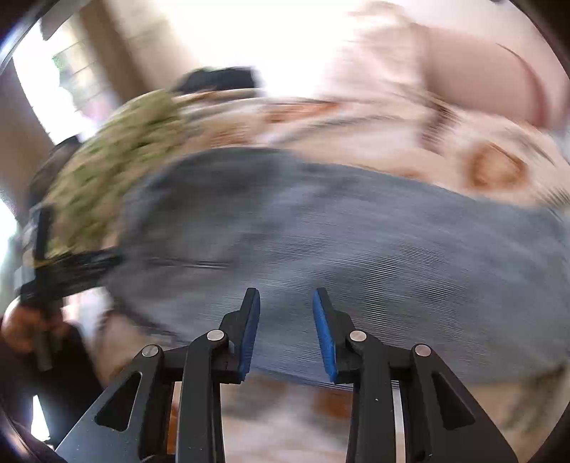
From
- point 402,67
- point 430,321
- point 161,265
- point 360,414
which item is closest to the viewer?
point 360,414

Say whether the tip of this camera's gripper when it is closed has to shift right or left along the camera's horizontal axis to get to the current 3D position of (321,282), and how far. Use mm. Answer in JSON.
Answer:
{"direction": "right", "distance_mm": 26}

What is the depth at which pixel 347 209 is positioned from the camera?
181 millimetres

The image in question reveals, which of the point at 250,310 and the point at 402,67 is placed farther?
the point at 402,67

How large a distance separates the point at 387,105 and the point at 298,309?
378mm

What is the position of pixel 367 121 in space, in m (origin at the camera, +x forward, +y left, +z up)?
(0.289, -0.131, 0.181)

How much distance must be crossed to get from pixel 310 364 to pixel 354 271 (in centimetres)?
7.0

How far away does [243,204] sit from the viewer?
0.206 metres

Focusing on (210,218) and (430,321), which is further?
(210,218)

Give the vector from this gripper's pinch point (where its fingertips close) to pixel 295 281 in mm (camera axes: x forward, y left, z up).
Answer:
(25, -8, 5)

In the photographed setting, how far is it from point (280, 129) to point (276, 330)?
31.4cm

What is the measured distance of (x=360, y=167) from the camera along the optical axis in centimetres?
23.4

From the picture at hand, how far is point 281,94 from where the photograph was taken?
0.416 meters

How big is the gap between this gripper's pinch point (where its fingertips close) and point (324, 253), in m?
0.051

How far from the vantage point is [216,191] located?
0.705ft

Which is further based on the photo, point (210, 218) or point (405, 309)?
point (210, 218)

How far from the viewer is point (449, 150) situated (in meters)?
0.208

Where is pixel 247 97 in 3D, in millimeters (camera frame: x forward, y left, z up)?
(475, 92, 362)

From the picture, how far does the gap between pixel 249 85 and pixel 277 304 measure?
0.566m

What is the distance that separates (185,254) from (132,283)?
69 mm

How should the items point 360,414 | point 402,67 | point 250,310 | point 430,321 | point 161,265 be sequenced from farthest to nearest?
point 402,67 > point 161,265 > point 430,321 > point 250,310 > point 360,414

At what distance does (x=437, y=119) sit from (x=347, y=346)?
0.374 m

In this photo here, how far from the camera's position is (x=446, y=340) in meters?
0.103

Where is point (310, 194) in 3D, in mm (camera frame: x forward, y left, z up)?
(199, -25, 40)

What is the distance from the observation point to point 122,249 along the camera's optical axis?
0.640 feet

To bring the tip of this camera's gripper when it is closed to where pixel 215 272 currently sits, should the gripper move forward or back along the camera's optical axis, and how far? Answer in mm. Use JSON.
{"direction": "forward", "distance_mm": 43}

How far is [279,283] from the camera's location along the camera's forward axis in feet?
0.512
